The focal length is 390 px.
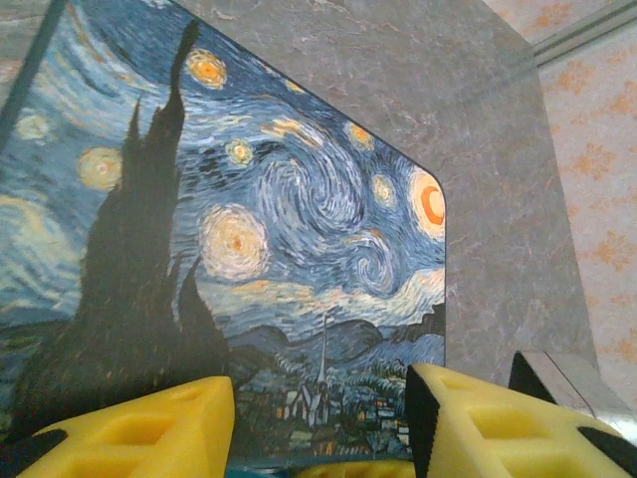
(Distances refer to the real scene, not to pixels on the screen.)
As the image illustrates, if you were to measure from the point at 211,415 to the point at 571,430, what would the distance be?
63mm

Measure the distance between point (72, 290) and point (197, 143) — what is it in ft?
0.171

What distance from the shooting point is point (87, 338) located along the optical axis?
0.088 meters

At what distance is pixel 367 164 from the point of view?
161mm

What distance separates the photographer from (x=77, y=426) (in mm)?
67

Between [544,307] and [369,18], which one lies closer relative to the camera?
[369,18]

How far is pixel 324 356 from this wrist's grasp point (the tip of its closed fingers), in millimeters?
41

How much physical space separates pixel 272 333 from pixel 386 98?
9.98 inches

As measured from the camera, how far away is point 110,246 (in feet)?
0.313

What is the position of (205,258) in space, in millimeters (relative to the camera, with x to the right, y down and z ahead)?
(-31, 5, 112)

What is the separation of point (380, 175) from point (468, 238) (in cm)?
22.8

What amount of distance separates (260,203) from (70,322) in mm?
63

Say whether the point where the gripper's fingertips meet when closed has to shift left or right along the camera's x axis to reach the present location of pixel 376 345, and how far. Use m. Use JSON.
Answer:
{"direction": "right", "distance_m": 0.023}

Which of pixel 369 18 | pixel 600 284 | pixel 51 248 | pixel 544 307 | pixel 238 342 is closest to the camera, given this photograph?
pixel 51 248

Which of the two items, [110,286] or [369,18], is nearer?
[110,286]

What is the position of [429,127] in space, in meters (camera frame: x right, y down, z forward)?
(0.105, -0.101, 0.353)

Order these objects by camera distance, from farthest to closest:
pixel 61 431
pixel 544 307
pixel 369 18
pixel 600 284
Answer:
pixel 600 284
pixel 544 307
pixel 369 18
pixel 61 431

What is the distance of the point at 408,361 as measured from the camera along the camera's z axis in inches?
6.19

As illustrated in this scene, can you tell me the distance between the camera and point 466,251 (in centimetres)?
35.4

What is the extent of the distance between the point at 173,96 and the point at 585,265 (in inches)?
26.51

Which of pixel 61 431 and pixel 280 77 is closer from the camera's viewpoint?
pixel 61 431

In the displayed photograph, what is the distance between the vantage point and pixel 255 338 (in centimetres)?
11.7

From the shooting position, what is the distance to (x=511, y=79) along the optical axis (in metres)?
0.520

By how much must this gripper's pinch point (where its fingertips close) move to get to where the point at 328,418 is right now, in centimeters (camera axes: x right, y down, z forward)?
(0.4, 2.5, 3.7)

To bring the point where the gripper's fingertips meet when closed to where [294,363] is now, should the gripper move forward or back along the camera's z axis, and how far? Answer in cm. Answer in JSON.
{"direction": "forward", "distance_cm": 3.2}

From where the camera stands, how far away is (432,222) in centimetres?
18.6

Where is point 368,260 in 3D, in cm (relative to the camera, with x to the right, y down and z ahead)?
(2.1, 0.8, 15.3)
